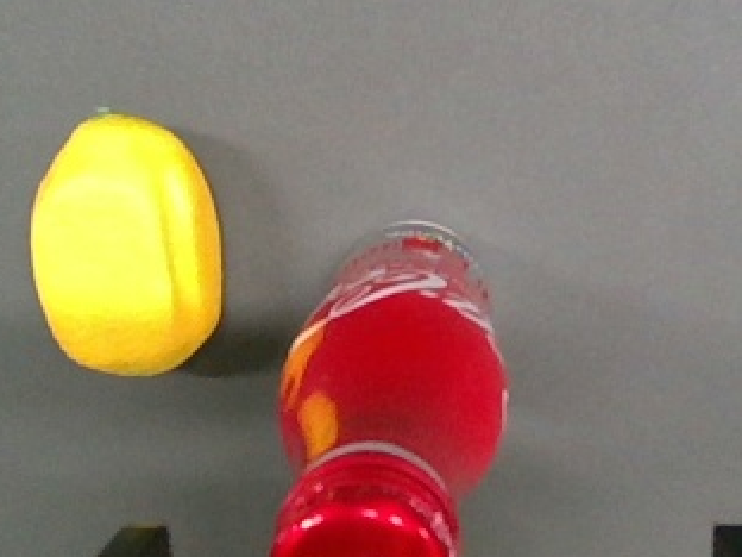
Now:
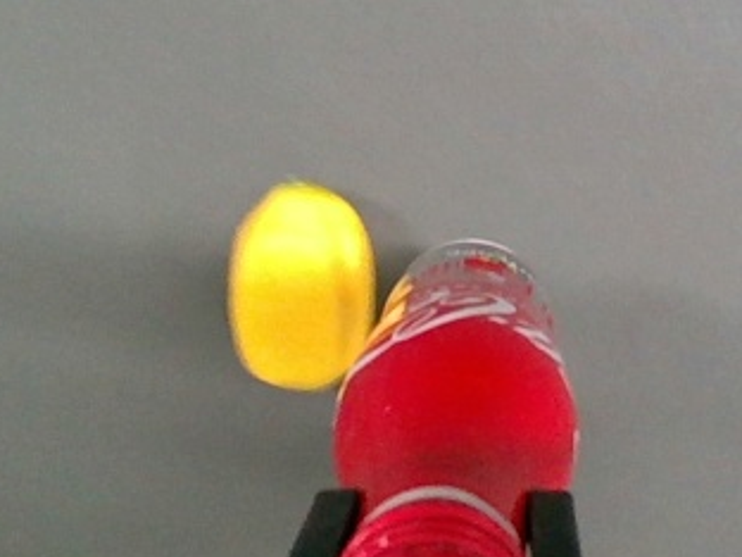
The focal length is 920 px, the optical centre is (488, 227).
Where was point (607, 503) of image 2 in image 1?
[543, 478]
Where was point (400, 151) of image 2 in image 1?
[238, 69]
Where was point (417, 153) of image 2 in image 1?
[259, 70]
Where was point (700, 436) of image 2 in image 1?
[644, 383]
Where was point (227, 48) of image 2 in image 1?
out of view
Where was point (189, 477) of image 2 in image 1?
[22, 509]
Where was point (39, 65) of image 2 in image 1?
out of view
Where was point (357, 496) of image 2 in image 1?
on the gripper
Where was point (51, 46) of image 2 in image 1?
out of view
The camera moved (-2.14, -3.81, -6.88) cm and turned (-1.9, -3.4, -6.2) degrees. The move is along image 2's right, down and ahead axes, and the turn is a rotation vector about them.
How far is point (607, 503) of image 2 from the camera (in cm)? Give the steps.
Same point in image 1: (543, 478)
Lens distortion: small
Corrected for the turn = (543, 478) rotated by (1.9, 3.4, 6.2) degrees = (571, 454)
Parallax in y = 454 − 503 = -49 px
Pixels from centre = 454 − 227 = 227 px
Depth = (focal length × move down − pixels from centre × move ahead) ÷ parallax = (920 × (-3.81) − 227 × (-6.88)) ÷ (-49) = (-3505.2 − (-1561.76)) ÷ (-49) = -1943.44 ÷ (-49) = 39.7 cm
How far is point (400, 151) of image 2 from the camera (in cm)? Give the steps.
Same point in image 1: (238, 69)
Lens distortion: small
Corrected for the turn = (238, 69) rotated by (1.9, 3.4, 6.2) degrees = (314, 17)
Parallax in y = 17 − 151 = -134 px
Pixels from centre = 17 − 227 = -210 px
Depth = (focal length × move down − pixels from centre × move ahead) ÷ parallax = (920 × (-3.81) − (-210) × (-6.88)) ÷ (-134) = (-3505.2 − 1444.8) ÷ (-134) = -4950 ÷ (-134) = 36.9 cm
